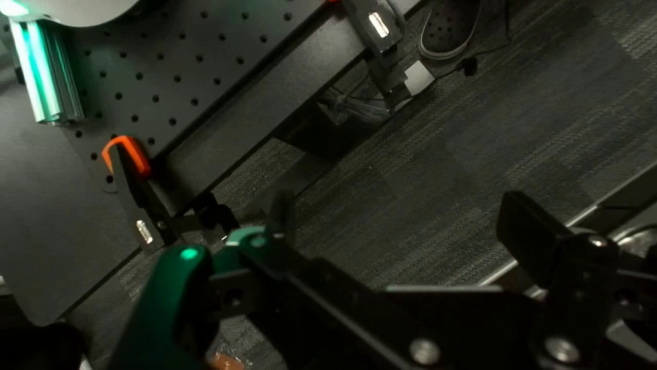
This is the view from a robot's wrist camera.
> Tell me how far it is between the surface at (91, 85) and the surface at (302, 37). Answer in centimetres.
19.9 cm.
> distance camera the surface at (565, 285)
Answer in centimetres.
8.8 cm.
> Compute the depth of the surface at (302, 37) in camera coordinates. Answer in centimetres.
32.0 cm.
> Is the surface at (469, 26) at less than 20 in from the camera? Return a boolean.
False
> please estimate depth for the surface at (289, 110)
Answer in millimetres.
323 mm.
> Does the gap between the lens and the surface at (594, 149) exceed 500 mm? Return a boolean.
True
